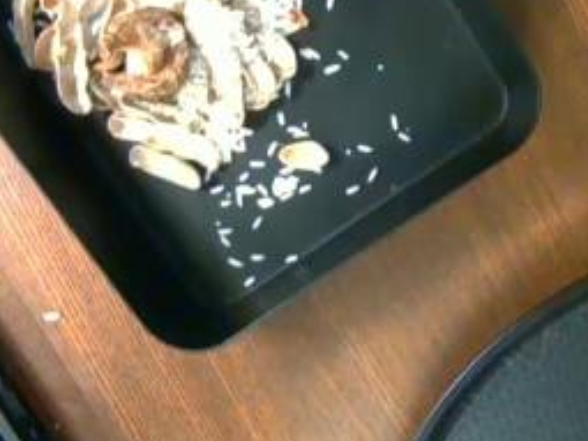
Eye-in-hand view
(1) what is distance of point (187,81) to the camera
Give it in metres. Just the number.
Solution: 0.334
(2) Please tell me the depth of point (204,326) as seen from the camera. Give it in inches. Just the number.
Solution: 13.7
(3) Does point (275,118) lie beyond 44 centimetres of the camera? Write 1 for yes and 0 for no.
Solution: 0
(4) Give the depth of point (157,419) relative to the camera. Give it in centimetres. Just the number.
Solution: 37.1
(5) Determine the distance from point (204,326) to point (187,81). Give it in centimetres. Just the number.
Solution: 10.7
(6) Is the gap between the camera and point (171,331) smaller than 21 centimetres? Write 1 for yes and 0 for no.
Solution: 0
